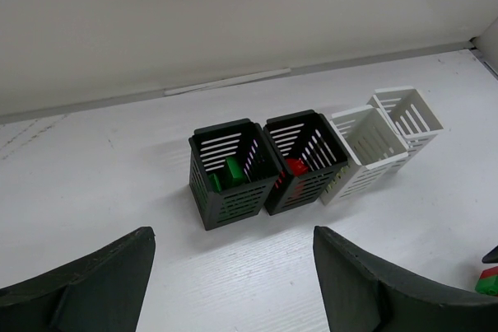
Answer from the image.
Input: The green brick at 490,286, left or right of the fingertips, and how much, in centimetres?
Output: Right 33.5 cm.
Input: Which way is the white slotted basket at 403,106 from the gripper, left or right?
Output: Right.
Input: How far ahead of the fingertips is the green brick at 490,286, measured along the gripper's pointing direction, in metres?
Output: 0.094 m.
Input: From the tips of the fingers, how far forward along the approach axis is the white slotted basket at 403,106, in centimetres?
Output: 32.8 cm.
